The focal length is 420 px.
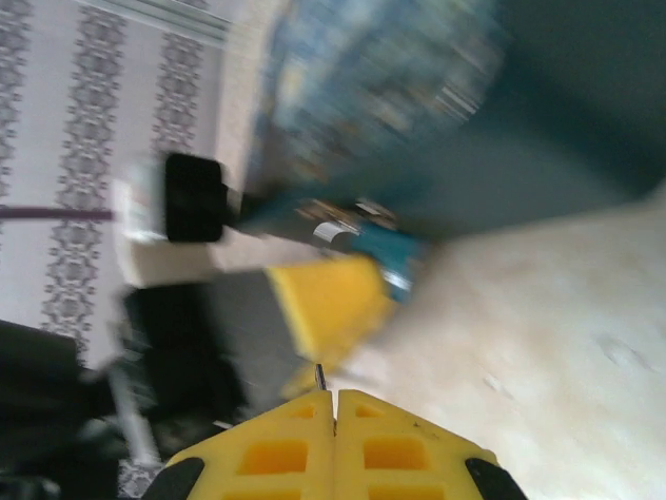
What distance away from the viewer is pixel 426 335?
0.207m

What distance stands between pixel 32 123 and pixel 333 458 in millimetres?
804

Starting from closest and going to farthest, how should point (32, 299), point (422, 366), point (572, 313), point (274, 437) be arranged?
point (274, 437), point (572, 313), point (422, 366), point (32, 299)

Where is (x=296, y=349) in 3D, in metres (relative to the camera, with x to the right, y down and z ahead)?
(-0.013, 0.035, 0.144)

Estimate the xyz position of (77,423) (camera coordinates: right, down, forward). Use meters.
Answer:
(-0.122, 0.083, 0.195)

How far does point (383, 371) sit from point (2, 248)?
0.670 meters

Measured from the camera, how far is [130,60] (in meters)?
0.738

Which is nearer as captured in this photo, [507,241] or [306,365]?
[306,365]

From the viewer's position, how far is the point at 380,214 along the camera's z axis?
152 mm

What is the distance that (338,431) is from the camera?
0.071 meters

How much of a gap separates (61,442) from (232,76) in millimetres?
616

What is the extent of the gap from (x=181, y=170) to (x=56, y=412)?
0.123 meters

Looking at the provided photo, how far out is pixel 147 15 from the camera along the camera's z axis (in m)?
0.746

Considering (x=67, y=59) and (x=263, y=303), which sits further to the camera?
(x=67, y=59)

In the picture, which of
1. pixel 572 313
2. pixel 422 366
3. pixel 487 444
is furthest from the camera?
pixel 422 366

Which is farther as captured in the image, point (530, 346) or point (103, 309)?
point (103, 309)

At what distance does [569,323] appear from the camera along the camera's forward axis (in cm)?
14.3

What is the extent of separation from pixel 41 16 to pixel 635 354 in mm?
896

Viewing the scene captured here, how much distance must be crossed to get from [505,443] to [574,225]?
8.8 cm

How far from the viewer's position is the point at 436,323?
20.2cm

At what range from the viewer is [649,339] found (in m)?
0.121

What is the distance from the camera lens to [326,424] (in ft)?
0.241

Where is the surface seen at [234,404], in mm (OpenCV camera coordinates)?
(-40, 63, 168)
